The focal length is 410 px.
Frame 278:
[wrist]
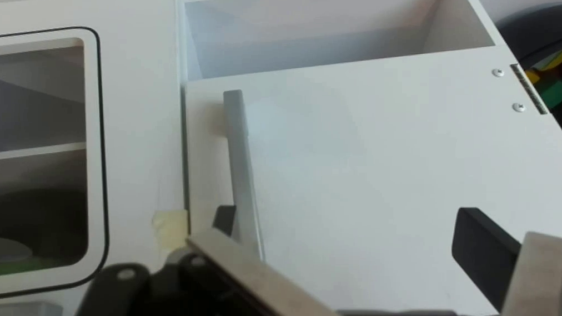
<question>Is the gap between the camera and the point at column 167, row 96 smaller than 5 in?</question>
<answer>No.</answer>
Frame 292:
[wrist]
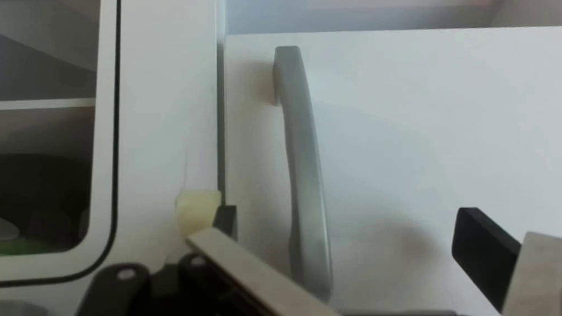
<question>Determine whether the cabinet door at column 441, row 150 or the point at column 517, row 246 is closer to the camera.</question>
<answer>point at column 517, row 246</answer>
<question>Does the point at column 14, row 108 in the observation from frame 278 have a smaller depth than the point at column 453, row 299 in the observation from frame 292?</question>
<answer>No.</answer>
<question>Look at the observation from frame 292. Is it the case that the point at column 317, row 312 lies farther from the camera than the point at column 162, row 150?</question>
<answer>No.</answer>
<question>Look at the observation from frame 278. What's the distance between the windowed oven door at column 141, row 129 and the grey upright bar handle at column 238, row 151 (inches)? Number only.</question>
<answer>3.3</answer>
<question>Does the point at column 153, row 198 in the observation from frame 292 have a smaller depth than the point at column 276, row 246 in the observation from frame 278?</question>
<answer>Yes.</answer>
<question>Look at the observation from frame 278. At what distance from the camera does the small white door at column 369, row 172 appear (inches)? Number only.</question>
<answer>10.5</answer>
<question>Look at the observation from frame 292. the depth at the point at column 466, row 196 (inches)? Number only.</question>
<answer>7.8</answer>
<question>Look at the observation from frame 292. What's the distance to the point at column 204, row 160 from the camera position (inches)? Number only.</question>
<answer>8.0</answer>
